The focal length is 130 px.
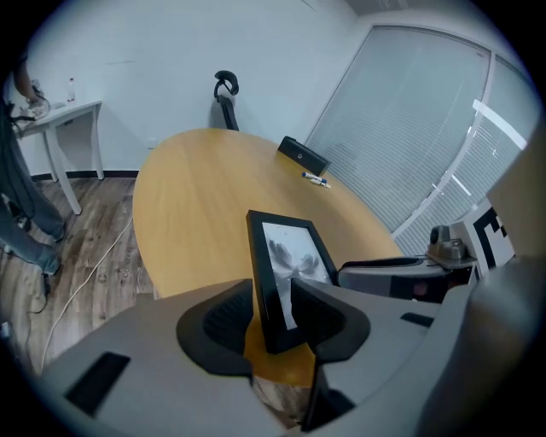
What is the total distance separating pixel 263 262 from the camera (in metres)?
0.123

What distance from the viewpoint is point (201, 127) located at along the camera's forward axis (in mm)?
980

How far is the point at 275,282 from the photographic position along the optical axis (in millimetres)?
116

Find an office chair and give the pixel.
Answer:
(224, 92)

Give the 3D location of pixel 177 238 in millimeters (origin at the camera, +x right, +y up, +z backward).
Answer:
(-102, -22, -118)

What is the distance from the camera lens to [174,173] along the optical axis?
184 mm

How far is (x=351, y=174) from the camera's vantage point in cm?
90.6

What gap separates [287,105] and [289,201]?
1391 millimetres

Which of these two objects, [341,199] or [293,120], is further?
[293,120]

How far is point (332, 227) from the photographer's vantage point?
0.281 m

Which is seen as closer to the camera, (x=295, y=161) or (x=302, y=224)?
(x=302, y=224)

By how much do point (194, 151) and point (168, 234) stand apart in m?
0.249

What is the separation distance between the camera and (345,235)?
11.24 inches

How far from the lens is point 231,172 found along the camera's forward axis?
0.854ft

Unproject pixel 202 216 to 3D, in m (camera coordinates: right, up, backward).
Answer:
(-0.090, 0.002, -0.153)

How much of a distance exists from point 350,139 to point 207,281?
1259mm

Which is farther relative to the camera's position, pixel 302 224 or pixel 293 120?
pixel 293 120

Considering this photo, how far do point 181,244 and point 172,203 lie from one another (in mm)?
66
